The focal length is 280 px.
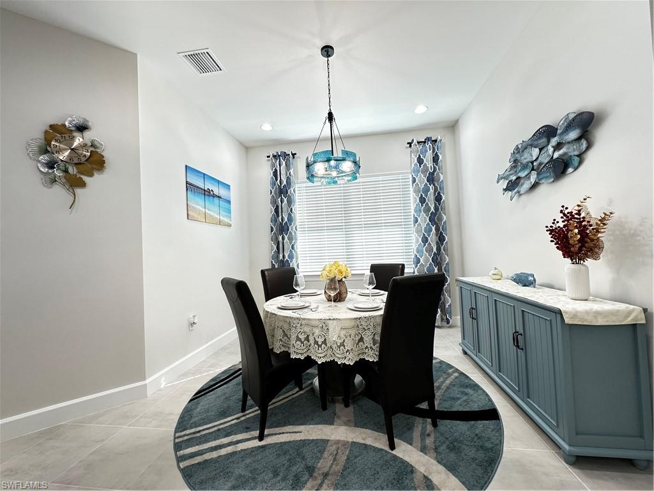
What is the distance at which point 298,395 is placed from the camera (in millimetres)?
2227

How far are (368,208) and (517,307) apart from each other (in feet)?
8.83

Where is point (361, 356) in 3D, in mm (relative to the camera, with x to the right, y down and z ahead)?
(206, 668, 1677)

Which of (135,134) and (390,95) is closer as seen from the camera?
(135,134)

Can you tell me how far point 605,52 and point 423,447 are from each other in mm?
2458

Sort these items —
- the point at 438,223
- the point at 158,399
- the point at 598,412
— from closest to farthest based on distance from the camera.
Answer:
1. the point at 598,412
2. the point at 158,399
3. the point at 438,223

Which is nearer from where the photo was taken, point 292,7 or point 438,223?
point 292,7

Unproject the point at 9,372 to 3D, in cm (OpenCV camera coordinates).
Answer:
(-213, 85, 187)

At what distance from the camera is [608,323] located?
1.36 metres

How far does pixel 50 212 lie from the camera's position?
2.01 meters

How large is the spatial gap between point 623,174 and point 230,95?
3.35 metres

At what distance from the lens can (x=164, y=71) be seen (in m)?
2.63

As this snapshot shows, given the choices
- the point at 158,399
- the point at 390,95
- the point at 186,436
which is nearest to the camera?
the point at 186,436

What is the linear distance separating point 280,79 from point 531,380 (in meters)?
3.25

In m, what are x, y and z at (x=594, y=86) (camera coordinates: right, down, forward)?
(1.58, -0.94, 1.64)

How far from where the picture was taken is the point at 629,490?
4.19 feet

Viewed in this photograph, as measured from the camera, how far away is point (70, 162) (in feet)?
6.79

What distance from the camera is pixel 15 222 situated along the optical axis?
1.89 meters

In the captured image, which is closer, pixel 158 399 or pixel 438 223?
pixel 158 399

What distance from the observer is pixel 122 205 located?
2.28 m

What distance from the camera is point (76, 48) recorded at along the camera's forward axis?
7.08ft

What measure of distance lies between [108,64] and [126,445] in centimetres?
283

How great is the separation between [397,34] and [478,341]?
2720 millimetres
